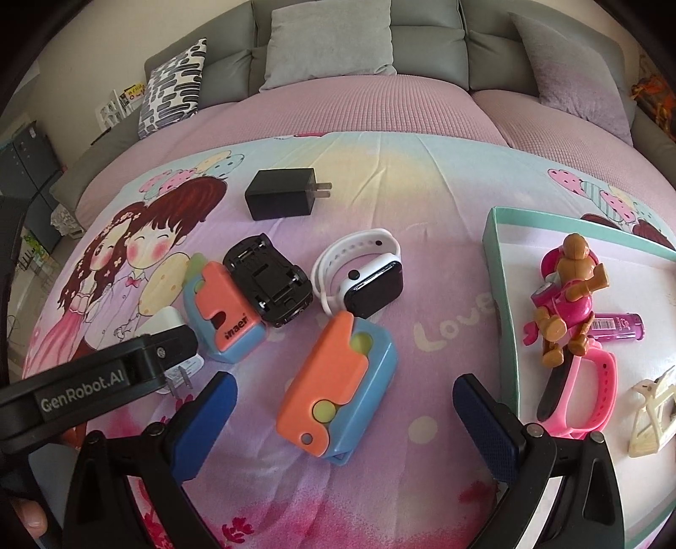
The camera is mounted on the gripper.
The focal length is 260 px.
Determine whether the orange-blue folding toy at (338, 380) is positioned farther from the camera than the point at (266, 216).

no

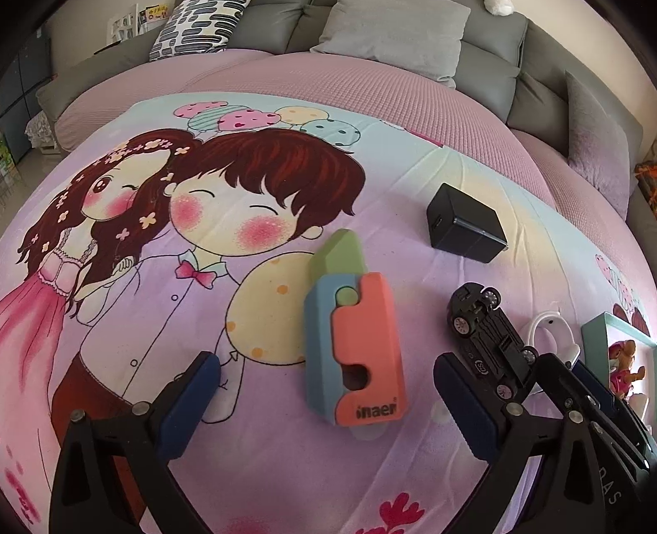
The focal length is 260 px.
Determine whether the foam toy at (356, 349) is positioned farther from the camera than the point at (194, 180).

no

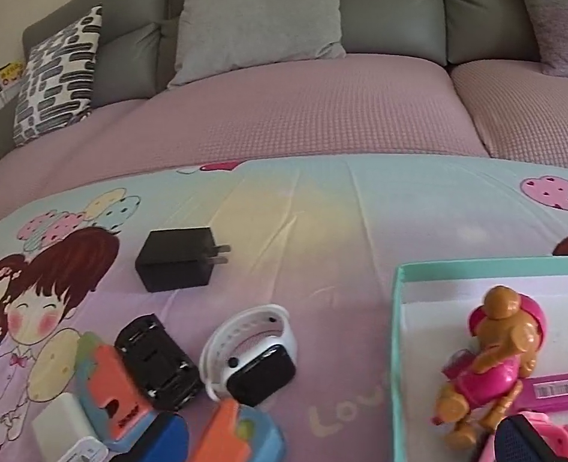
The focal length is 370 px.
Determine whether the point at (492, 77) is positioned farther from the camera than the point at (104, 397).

yes

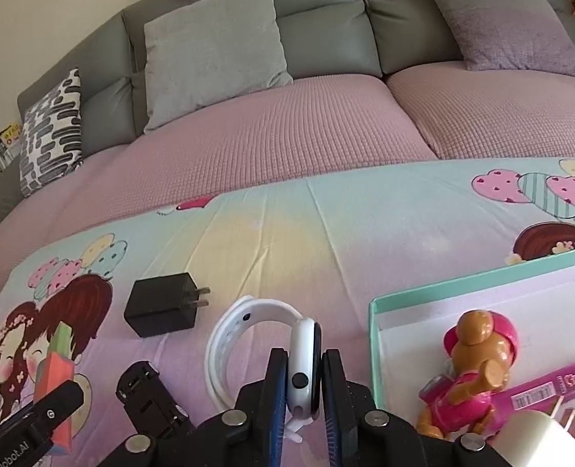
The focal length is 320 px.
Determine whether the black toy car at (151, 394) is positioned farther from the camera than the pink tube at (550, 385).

yes

